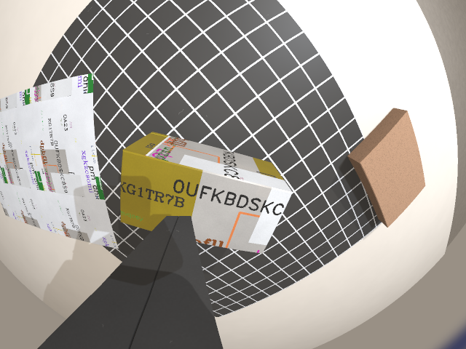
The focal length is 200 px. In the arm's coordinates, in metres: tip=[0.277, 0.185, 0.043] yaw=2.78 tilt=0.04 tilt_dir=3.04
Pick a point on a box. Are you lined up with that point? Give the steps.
Box: at (202, 190)
Where the gripper would land: (188, 197)
Error right in the image ~ 0.010 m
Error up in the image ~ 0.005 m
Image right, in the arm's axes = (cos(yaw), sin(yaw)) = (cos(2.78), sin(2.78)) = (-0.935, 0.354)
Image up, in the arm's axes = (-sin(yaw), cos(yaw)) = (-0.354, -0.935)
Move = error right * image right + error up * image up = 0.010 * (-0.935, 0.354) + 0.005 * (-0.354, -0.935) = (-0.011, -0.001) m
Goal = tip + move = (0.277, 0.185) + (-0.011, -0.001) = (0.266, 0.184) m
Distance to move = sqrt((-0.011)**2 + (-0.001)**2) = 0.011 m
Lined up (within 0.02 m)? 0.011 < 0.02, so yes
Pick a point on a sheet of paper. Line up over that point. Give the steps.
Sheet of paper: at (54, 161)
Where the gripper would land: (188, 197)
Error right in the image ~ -0.178 m
Error up in the image ~ 0.016 m
Image right, in the arm's axes = (cos(yaw), sin(yaw)) = (cos(2.78), sin(2.78)) = (-0.935, 0.354)
Image up, in the arm's axes = (-sin(yaw), cos(yaw)) = (-0.354, -0.935)
Move = error right * image right + error up * image up = -0.178 * (-0.935, 0.354) + 0.016 * (-0.354, -0.935) = (0.161, -0.078) m
Goal = tip + move = (0.277, 0.185) + (0.161, -0.078) = (0.438, 0.107) m
Distance to move = sqrt(0.161**2 + (-0.078)**2) = 0.179 m
Already lined up (within 0.02 m)? 0.179 >= 0.02, so no
